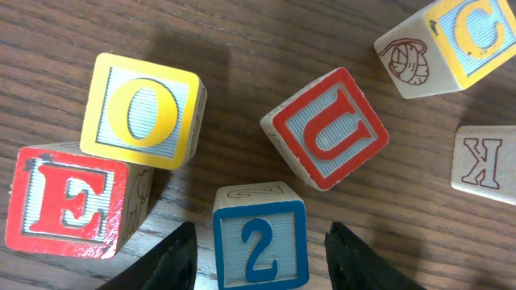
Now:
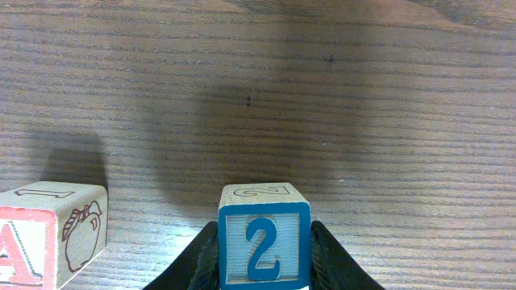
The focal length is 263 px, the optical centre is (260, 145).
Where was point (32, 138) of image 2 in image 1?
out of view
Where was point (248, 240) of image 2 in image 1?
moved
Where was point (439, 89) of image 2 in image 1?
out of view
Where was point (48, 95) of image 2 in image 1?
out of view
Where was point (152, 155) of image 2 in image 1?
out of view
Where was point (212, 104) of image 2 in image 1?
out of view
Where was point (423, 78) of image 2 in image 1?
out of view
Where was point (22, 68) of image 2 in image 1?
out of view
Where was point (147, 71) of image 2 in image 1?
out of view
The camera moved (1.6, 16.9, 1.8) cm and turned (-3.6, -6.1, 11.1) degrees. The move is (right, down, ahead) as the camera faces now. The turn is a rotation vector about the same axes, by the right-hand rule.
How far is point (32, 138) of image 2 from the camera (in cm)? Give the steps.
Match in image 1: out of view, so can't triangulate
Estimated depth ≈ 10.9 cm
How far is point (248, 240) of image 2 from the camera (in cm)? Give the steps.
Match in image 1: it moved, so can't triangulate
Estimated depth ≈ 8.0 cm
